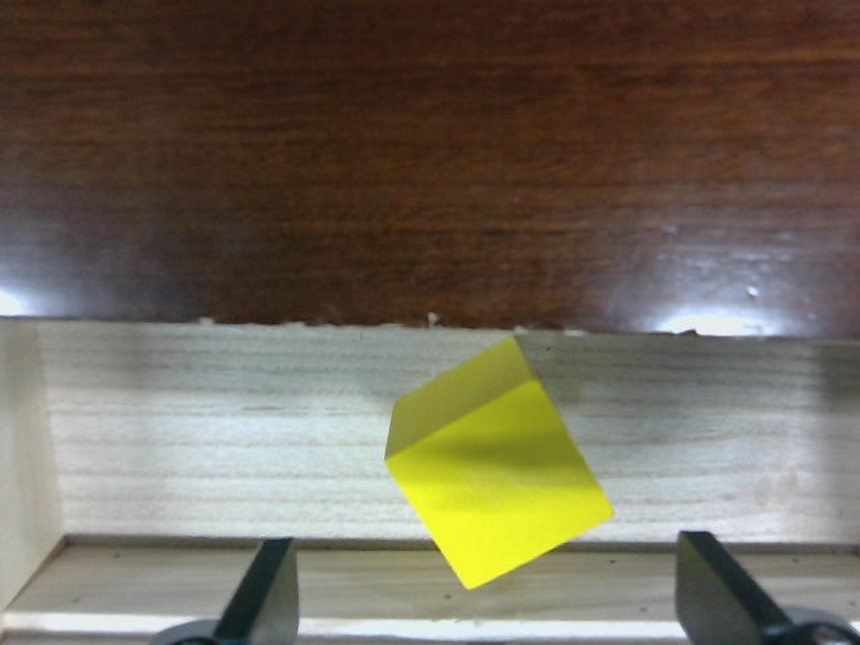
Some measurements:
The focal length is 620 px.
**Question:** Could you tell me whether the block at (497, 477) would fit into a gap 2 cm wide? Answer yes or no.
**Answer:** no

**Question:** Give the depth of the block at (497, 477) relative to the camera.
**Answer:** Around 17.8 cm.

